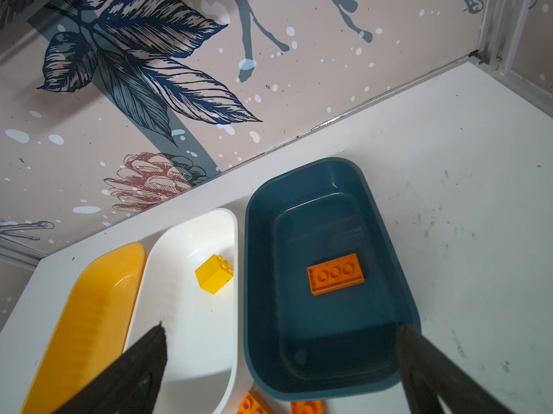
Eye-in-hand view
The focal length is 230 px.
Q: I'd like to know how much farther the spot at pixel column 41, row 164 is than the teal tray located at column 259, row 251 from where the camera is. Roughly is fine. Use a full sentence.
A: The front-to-back separation from the teal tray located at column 259, row 251 back to the spot at pixel column 41, row 164 is 7 inches.
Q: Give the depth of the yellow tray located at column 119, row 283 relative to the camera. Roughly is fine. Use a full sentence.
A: From where the picture was taken, the yellow tray located at column 119, row 283 is about 18 inches away.
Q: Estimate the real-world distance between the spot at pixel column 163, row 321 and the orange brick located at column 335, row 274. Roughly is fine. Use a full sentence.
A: The distance from the spot at pixel column 163, row 321 to the orange brick located at column 335, row 274 is 10 inches.
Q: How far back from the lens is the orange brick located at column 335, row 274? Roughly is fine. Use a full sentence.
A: The orange brick located at column 335, row 274 is at a depth of 11 inches.
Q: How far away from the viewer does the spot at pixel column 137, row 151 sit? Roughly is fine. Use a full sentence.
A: The spot at pixel column 137, row 151 sits 20 inches from the camera.
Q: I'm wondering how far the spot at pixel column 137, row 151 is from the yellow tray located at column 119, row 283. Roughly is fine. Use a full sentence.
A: The distance from the yellow tray located at column 119, row 283 to the spot at pixel column 137, row 151 is 10 inches.
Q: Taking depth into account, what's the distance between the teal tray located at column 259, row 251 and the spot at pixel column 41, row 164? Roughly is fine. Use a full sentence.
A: The 3D distance between the teal tray located at column 259, row 251 and the spot at pixel column 41, row 164 comes to 21 inches.
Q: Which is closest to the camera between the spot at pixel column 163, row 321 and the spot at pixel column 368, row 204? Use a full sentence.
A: Of the spot at pixel column 163, row 321 and the spot at pixel column 368, row 204, the one in front from the camera's view is the spot at pixel column 368, row 204.
